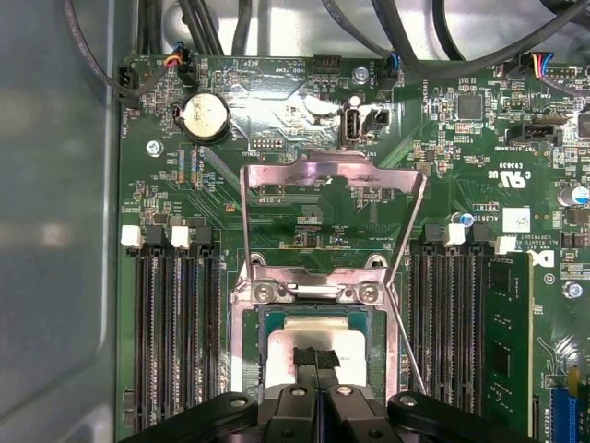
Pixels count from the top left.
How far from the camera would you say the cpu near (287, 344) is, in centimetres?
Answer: 16.1
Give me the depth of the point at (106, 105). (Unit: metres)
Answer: 0.161
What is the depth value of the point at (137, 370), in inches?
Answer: 6.5
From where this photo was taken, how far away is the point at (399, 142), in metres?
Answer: 0.172
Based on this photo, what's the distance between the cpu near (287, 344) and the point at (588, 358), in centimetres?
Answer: 14.4
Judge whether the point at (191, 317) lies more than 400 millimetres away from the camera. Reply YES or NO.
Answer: NO
